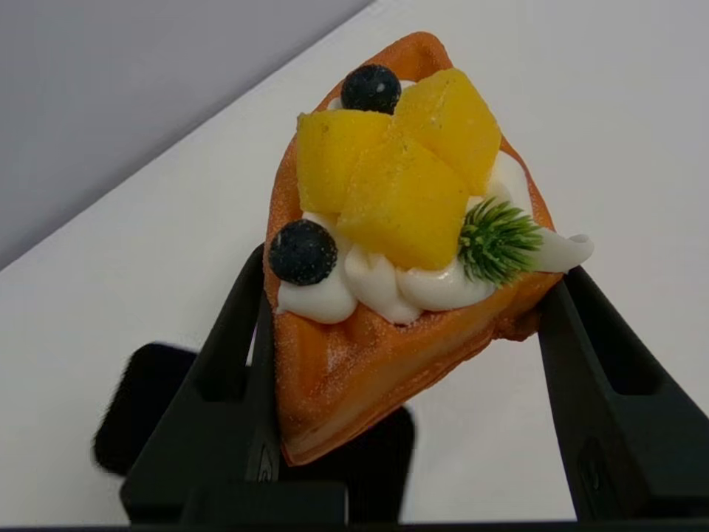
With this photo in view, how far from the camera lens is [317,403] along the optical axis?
0.09 m

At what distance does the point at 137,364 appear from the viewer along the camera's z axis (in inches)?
8.22

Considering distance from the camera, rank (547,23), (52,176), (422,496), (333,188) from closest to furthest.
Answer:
(333,188) < (422,496) < (52,176) < (547,23)

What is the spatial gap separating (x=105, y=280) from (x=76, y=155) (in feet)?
0.24

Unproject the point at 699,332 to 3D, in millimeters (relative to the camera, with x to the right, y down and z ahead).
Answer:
(159, 30, 211)

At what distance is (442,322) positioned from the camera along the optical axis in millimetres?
90

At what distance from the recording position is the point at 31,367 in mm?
252

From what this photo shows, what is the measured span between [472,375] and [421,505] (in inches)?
2.36

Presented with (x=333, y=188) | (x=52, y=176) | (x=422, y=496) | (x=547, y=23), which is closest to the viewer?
(x=333, y=188)

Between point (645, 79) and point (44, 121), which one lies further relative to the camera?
point (645, 79)

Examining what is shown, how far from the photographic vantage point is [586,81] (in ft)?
0.93

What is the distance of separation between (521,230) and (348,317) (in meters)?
0.04

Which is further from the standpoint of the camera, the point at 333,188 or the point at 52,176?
the point at 52,176

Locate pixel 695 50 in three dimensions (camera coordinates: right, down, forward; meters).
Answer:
(0.210, -0.133, 0.284)

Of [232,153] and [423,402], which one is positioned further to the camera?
[232,153]

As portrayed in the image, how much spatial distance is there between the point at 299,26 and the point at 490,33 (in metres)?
0.13

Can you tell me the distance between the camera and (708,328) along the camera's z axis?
211mm

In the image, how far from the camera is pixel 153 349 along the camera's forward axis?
21.1 cm

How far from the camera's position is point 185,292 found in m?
0.26

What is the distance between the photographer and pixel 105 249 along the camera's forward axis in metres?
0.28

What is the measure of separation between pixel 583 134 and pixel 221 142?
8.57 inches

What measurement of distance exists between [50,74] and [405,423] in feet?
0.77

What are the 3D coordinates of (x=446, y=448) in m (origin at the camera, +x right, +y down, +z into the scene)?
(0.040, 0.080, 0.205)
